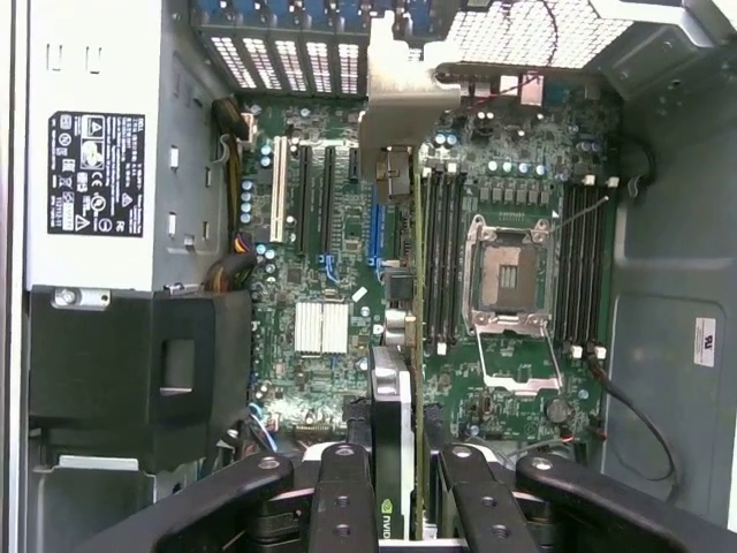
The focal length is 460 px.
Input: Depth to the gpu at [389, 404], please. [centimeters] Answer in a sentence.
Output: In camera coordinates, the gpu at [389, 404] has a depth of 13.0 centimeters.
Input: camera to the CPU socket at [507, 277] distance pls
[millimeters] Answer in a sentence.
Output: The camera sees the CPU socket at [507, 277] at a depth of 388 millimeters.
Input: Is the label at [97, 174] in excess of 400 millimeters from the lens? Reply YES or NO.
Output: NO.
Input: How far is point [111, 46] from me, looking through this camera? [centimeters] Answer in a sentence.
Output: Relative to the camera, point [111, 46] sits at a depth of 23.3 centimeters.
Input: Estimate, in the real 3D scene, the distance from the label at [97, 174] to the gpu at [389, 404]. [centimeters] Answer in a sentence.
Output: The estimated distance from the gpu at [389, 404] to the label at [97, 174] is 20.4 centimeters.
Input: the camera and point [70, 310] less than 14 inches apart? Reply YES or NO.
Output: YES.
